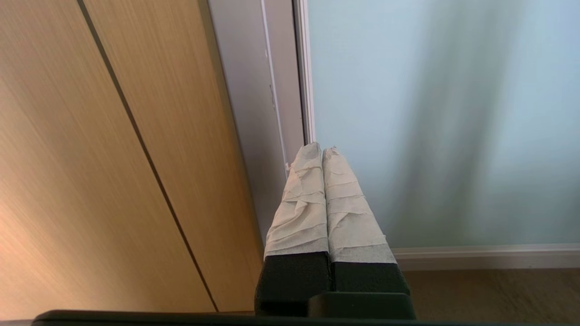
Question: Roughly how much farther back than the spot at pixel column 204, row 67 is the spot at pixel column 398, row 26, in mm?
Answer: about 113 millimeters

Question: Checking: how far is the spot at pixel column 144, row 227 from my camera right now, in mm?
Answer: about 548 millimeters

Question: distance from camera to the spot at pixel column 370, row 42, in mm?
Answer: about 535 millimeters

Question: Could you estimate how far the spot at pixel column 274, row 133 is from the camera, in mm?
Answer: about 600 millimeters

